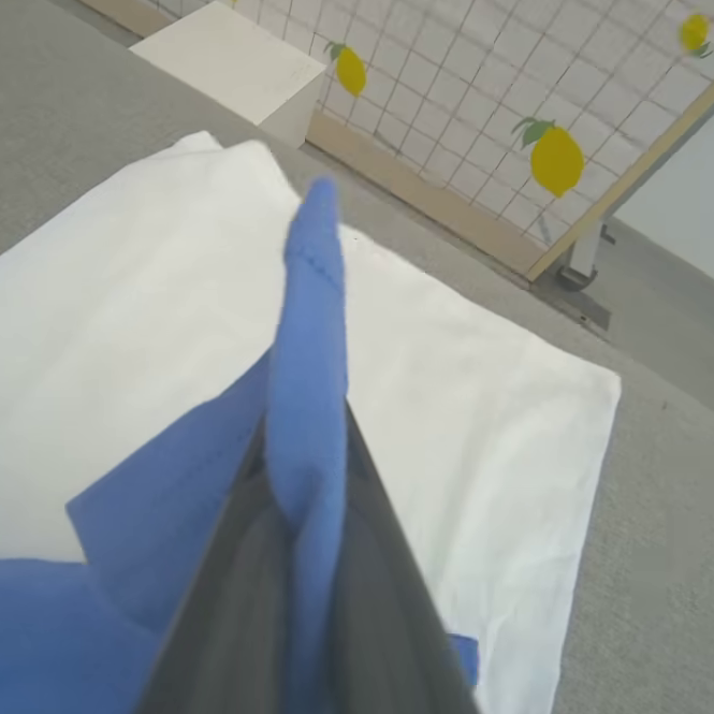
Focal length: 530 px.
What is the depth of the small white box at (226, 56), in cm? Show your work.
Real size ≈ 25.1 cm
Endpoints: (172, 23), (312, 109)
Apparent size = √((312 - 172)² + (109 - 23)²) = 164 px
Distance from the camera = focal length × real size / apparent size = 530 × 25.1 / 164 = 81.1 cm
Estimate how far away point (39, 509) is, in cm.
22.4
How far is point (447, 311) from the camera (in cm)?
33.7
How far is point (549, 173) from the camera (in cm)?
77.4
